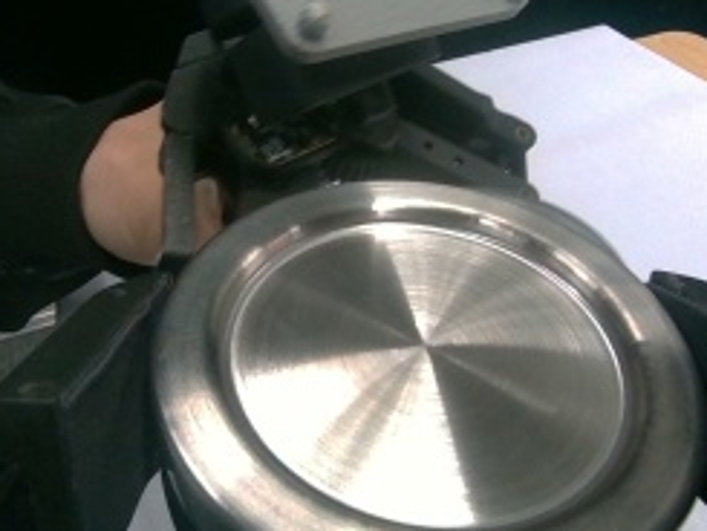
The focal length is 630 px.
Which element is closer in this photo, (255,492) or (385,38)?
(255,492)

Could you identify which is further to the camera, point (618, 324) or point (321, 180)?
point (321, 180)

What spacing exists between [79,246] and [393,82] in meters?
0.131

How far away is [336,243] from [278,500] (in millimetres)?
38

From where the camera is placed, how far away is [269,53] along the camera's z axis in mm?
137

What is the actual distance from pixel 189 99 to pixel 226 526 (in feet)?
0.386

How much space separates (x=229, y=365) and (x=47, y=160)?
7.12 inches

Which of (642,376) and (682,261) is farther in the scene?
(682,261)

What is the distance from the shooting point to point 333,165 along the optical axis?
16.9 centimetres

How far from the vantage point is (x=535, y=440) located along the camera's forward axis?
71 mm

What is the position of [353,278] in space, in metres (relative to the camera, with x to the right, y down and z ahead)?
(0.000, 0.002, 0.086)

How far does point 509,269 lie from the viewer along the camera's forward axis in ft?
0.294

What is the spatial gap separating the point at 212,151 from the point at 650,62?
0.486 meters

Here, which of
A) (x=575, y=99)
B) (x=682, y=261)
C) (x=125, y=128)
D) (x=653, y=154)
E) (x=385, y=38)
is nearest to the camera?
(x=385, y=38)

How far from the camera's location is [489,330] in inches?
3.20

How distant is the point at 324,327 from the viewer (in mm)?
80

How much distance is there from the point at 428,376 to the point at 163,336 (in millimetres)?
33

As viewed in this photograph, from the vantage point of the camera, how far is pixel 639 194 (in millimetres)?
397

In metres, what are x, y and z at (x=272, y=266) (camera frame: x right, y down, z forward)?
(-0.011, 0.000, 0.086)

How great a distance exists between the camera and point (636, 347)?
80mm

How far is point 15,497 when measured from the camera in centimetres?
6.0

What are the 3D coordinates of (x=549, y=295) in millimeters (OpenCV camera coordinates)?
(27, 4, 86)

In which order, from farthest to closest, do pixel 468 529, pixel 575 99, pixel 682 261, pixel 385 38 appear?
1. pixel 575 99
2. pixel 682 261
3. pixel 385 38
4. pixel 468 529
